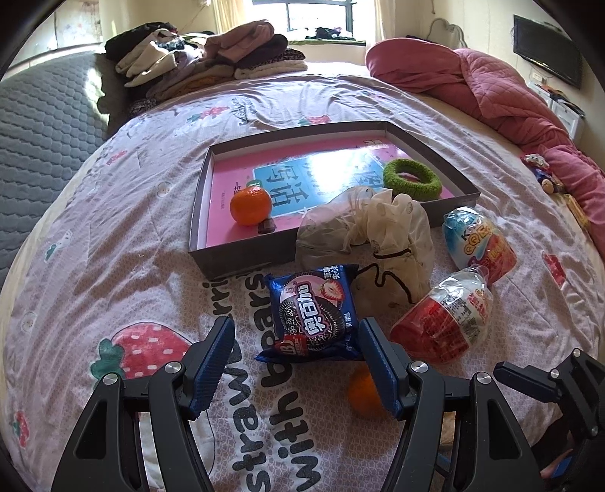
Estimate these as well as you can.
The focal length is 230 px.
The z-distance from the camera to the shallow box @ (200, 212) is 22.2 centimetres.
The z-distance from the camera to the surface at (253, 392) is 13.2 centimetres.
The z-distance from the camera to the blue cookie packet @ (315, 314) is 13.3 centimetres.
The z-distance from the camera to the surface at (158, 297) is 18.5 centimetres.
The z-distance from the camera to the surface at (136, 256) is 21.3 centimetres.
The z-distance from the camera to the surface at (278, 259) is 19.2 centimetres.
